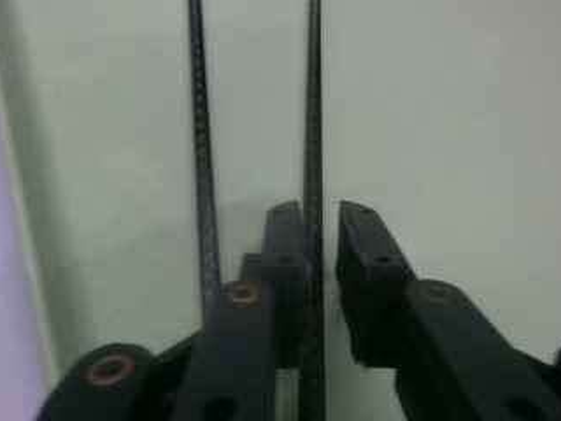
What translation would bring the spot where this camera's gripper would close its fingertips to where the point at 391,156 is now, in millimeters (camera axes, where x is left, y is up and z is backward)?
(-27, 25, -13)

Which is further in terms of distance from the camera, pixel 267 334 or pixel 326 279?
pixel 326 279

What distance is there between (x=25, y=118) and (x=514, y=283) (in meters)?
0.146

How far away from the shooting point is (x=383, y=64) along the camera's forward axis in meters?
0.154

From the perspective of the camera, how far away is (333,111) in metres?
0.127

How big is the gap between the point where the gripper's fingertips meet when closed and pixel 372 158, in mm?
33

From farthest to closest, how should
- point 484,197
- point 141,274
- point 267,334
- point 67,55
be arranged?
1. point 484,197
2. point 67,55
3. point 141,274
4. point 267,334

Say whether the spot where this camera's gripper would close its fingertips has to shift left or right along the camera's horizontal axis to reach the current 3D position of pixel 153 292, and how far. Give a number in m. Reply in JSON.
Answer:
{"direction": "left", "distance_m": 0.039}

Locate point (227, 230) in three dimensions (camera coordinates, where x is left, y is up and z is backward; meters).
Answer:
(0.013, -0.005, -0.096)

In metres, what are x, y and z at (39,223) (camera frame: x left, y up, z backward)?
(0.053, -0.003, -0.084)

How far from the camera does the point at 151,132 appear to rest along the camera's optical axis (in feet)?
0.325

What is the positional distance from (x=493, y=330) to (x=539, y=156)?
132 mm

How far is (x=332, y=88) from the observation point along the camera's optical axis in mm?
133

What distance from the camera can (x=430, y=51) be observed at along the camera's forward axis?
16.4cm

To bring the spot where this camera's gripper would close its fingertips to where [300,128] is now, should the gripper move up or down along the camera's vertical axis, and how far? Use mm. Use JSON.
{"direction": "up", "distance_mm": 33}

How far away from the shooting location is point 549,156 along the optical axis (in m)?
0.161

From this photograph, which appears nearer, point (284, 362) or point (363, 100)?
point (284, 362)

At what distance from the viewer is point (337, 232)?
0.102 m

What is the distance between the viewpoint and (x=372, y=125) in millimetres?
132

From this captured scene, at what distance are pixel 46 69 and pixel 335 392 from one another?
108 mm

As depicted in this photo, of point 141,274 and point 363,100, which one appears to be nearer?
point 141,274

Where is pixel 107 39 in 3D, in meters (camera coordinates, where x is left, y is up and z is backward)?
(0.056, 0.056, -0.124)

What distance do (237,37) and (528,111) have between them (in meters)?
0.131

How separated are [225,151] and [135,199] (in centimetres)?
2.6

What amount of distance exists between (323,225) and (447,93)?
9.6 centimetres

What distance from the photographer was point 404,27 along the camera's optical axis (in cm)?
16.6

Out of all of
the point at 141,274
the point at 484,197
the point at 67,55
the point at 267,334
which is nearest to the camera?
the point at 267,334
